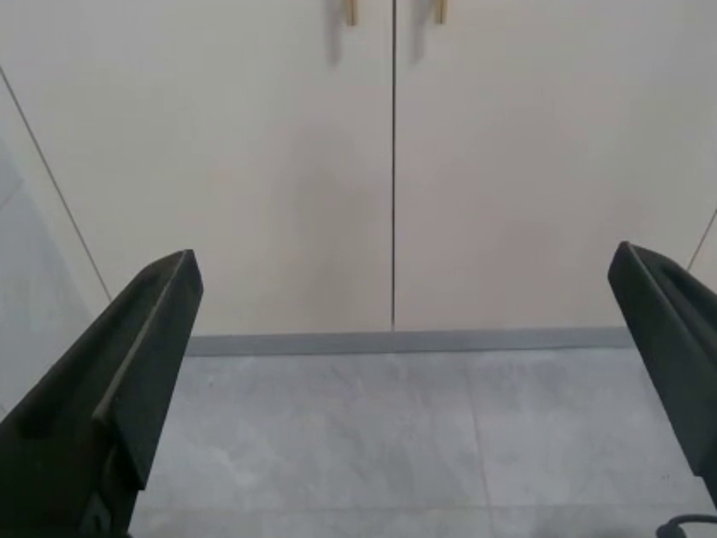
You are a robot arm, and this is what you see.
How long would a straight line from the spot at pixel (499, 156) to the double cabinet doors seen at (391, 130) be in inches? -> roughly 5.1 in
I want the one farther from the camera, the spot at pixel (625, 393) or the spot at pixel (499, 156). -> the spot at pixel (625, 393)
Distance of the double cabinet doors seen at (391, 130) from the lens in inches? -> roughly 24.6 in
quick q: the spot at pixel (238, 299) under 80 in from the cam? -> yes
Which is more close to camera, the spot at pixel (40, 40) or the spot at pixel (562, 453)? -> the spot at pixel (40, 40)
